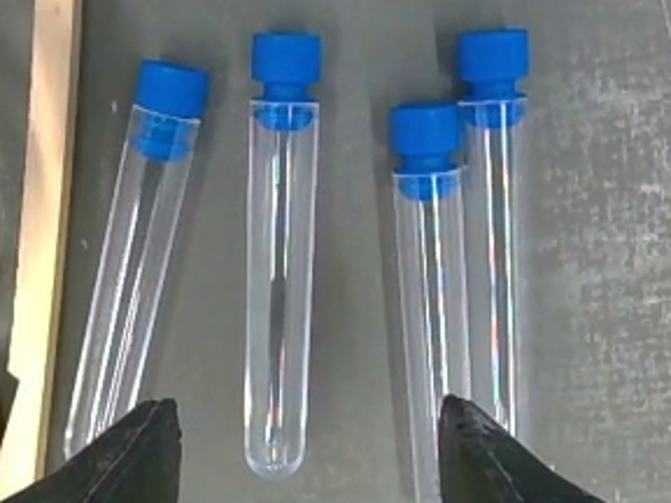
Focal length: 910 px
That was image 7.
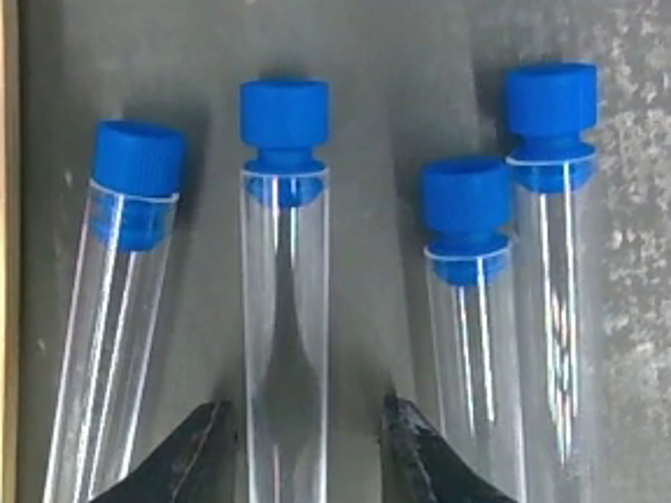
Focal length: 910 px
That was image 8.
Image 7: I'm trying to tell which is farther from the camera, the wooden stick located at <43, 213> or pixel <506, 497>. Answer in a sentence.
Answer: The wooden stick located at <43, 213> is more distant.
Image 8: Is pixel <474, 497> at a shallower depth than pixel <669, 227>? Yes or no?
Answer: yes
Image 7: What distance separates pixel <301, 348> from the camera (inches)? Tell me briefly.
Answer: About 7.4in.
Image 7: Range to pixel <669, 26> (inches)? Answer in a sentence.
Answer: The camera is 7.0in from pixel <669, 26>.
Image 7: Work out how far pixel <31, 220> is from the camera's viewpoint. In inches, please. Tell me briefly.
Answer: 6.7in.
